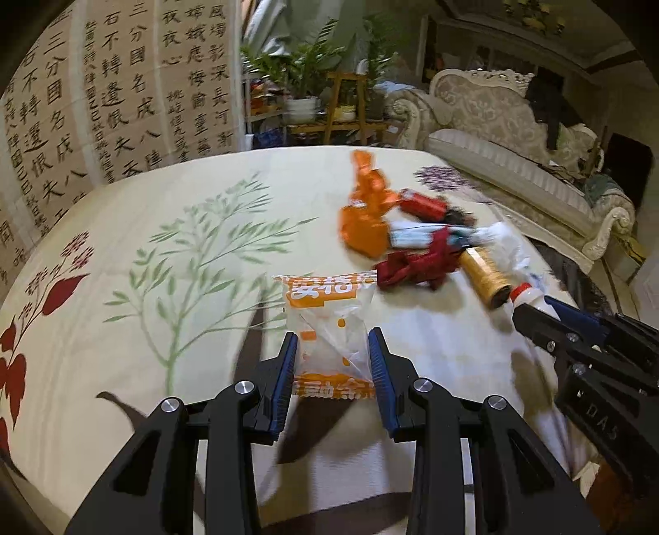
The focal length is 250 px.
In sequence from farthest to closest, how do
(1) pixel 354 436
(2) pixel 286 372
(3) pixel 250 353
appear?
(3) pixel 250 353 > (1) pixel 354 436 > (2) pixel 286 372

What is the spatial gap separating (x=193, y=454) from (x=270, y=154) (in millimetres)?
416

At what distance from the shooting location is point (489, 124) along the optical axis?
145.1 cm

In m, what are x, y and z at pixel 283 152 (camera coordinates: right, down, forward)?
(-0.082, -0.210, 0.385)

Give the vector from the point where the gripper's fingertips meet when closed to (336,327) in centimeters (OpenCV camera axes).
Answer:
(0.2, -1.1, -1.2)

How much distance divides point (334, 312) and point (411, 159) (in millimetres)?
370

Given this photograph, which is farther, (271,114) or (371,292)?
(271,114)

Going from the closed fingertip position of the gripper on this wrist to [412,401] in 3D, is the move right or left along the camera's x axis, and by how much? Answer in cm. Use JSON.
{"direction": "right", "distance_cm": 2.6}

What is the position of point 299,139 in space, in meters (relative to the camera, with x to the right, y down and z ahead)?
(-0.197, -0.825, 1.354)

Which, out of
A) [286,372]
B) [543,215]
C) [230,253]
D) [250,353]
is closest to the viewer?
[286,372]

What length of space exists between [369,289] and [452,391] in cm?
8.2

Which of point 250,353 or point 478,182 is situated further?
point 478,182

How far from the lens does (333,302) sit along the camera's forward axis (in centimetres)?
12.1

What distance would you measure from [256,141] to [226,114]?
1.482ft

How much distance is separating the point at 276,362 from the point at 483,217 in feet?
0.957

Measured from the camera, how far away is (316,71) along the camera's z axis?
94.5 cm

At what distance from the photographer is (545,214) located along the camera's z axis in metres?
1.117

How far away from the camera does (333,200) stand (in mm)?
269

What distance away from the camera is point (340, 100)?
1077 millimetres

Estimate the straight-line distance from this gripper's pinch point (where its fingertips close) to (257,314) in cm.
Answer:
5.9

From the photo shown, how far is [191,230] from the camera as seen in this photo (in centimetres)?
22.3

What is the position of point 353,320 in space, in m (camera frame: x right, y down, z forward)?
(0.010, 0.021, 0.118)

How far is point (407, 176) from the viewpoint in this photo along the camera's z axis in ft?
1.081

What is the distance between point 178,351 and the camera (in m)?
0.135

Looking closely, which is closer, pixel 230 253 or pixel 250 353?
pixel 250 353

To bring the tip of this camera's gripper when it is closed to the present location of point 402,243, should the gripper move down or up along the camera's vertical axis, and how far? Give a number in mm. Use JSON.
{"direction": "up", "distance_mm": 62}

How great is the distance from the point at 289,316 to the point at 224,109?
1028 millimetres
